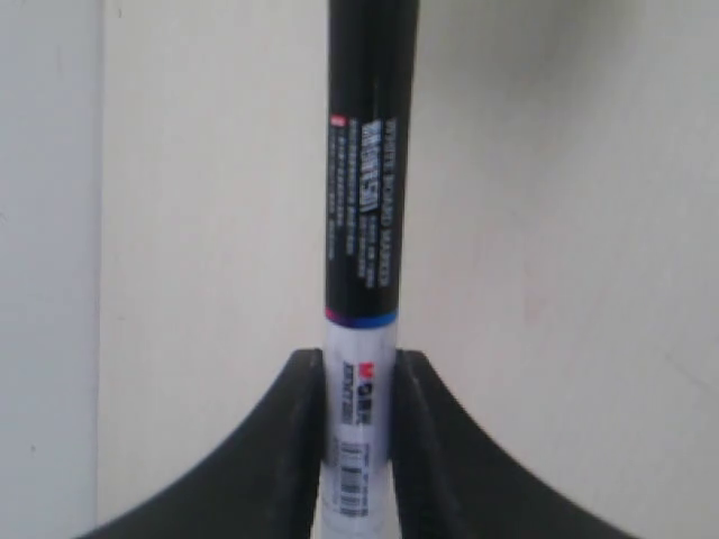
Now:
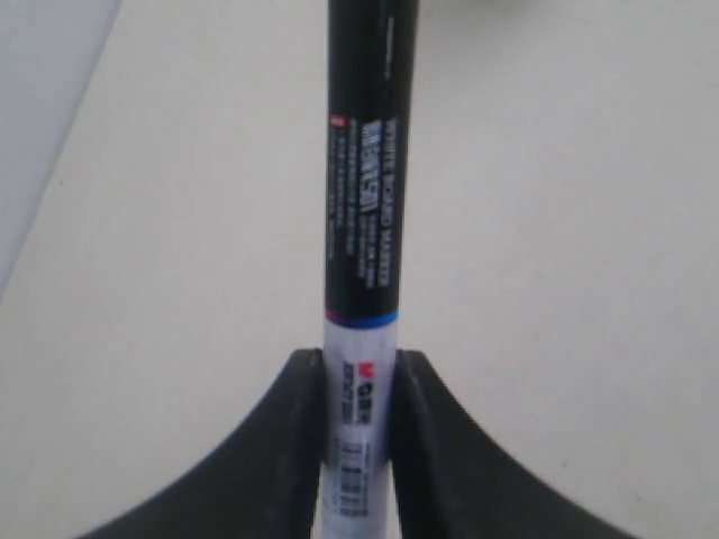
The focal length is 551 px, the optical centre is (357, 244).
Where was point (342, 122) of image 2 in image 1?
moved
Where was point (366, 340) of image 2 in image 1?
moved
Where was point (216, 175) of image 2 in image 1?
out of view
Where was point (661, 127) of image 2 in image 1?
out of view
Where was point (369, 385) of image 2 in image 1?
moved
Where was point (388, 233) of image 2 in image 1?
moved
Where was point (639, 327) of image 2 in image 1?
out of view
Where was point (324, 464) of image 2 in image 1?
moved
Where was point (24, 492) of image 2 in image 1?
hidden
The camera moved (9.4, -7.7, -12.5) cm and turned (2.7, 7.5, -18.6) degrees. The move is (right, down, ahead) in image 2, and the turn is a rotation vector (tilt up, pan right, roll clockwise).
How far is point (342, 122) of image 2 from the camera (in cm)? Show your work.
Same point in image 1: it moved, so can't triangulate
Estimated depth ≈ 9.2 cm
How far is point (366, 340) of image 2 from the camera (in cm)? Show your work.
Same point in image 1: it moved, so can't triangulate
Estimated depth ≈ 10.3 cm
